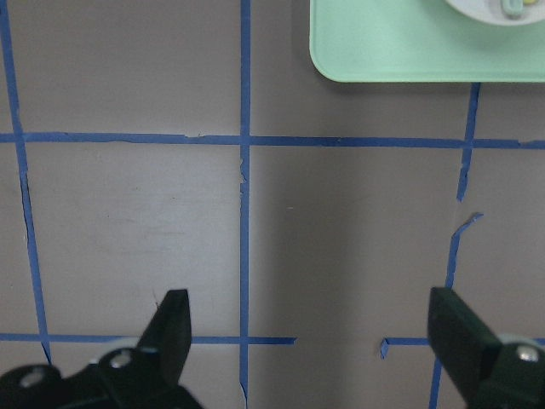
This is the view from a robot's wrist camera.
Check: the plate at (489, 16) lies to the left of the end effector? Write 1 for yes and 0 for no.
0
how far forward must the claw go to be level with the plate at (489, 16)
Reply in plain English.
Moving straight along its axis, the tool tip reaches the level of the plate at (489, 16) after 0.273 metres.
